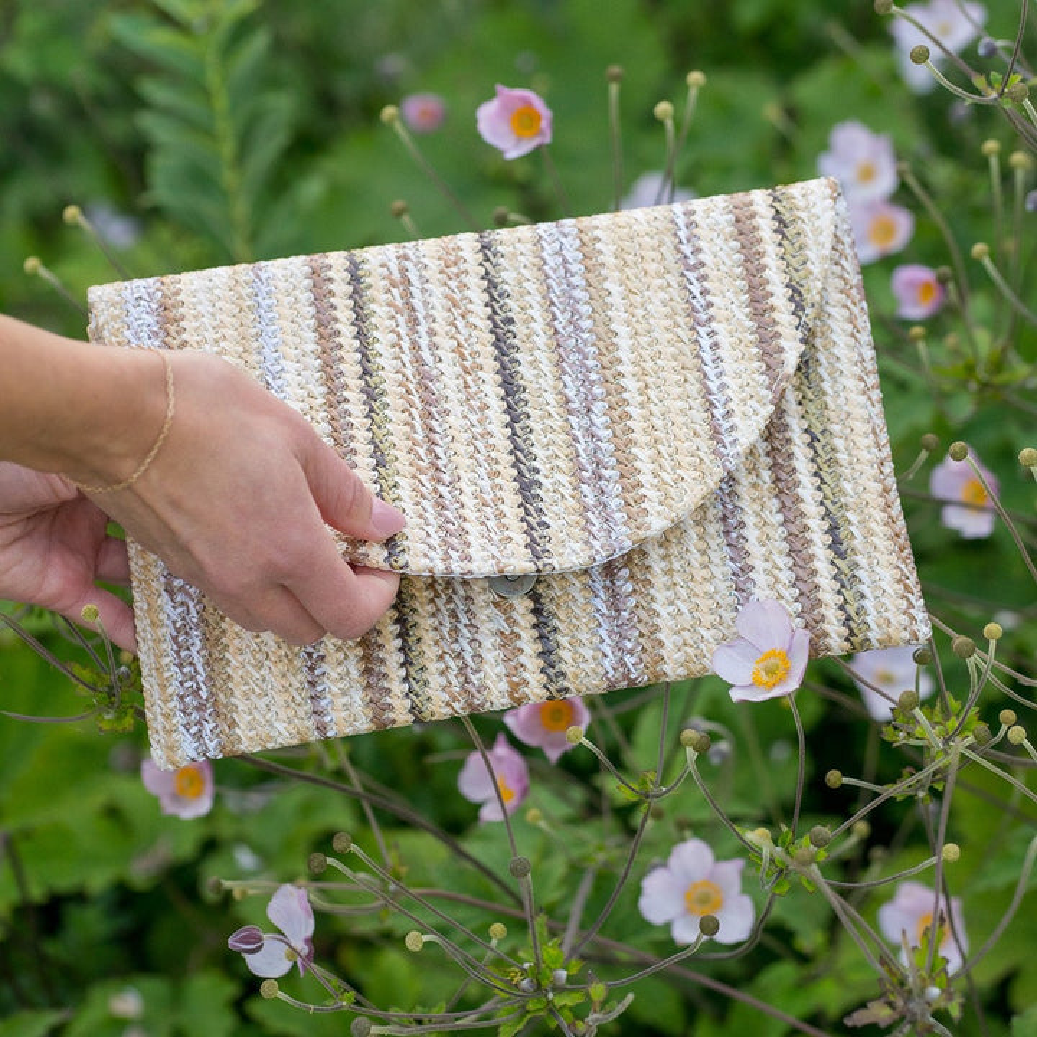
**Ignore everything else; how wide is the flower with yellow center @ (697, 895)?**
5.1 centimeters

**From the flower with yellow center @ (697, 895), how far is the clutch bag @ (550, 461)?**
21.5 centimeters

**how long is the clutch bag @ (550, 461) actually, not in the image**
30.4 centimeters

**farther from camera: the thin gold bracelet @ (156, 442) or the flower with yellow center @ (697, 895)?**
The flower with yellow center

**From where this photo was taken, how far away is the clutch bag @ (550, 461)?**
73.4 centimeters

